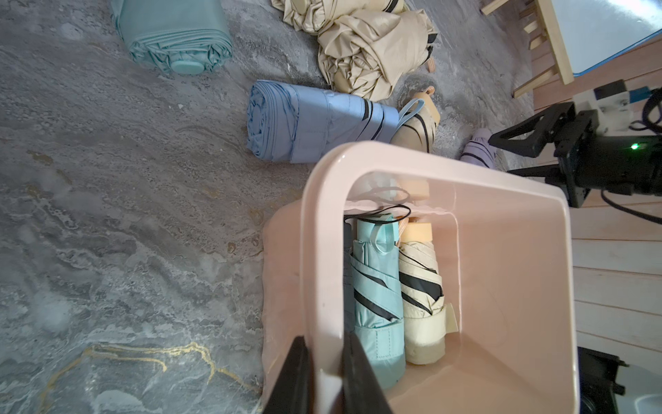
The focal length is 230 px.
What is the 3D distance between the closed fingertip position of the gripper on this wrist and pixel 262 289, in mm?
129

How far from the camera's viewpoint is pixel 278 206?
220 millimetres

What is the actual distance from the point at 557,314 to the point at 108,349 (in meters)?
0.348

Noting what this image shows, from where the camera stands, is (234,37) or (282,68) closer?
(234,37)

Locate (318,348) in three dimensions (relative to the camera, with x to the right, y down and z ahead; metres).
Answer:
(-0.002, 0.041, 0.074)

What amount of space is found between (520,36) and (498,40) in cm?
13.1

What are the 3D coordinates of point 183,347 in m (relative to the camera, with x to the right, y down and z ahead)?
(-0.108, 0.097, 0.177)

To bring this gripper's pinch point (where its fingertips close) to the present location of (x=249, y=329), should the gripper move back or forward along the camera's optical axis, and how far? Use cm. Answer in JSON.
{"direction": "forward", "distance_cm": 10.7}

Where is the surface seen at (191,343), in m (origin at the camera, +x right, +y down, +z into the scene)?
(-0.104, 0.096, 0.180)

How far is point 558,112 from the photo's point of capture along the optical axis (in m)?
0.266

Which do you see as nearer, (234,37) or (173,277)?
(173,277)

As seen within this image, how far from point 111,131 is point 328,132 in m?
0.157

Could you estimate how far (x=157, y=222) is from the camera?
173 mm

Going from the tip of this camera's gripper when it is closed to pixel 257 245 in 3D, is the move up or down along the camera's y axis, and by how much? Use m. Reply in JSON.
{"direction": "up", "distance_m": 0.022}

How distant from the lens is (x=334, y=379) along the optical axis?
73mm

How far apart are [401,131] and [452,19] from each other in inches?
11.36

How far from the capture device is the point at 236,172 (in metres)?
0.203

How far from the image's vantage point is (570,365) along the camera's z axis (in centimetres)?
19.2

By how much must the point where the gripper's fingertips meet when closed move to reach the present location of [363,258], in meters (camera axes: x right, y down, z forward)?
(0.033, -0.013, 0.105)

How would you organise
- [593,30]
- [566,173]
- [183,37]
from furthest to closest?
[593,30] > [566,173] > [183,37]

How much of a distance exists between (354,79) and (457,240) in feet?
0.641

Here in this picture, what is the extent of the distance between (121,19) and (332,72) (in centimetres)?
16.4

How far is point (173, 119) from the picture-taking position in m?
0.180

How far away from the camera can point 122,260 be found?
0.530 ft

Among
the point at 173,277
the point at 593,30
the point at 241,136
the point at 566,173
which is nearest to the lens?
the point at 173,277

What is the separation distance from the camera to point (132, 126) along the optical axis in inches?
6.59

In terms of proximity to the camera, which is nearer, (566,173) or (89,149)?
(89,149)
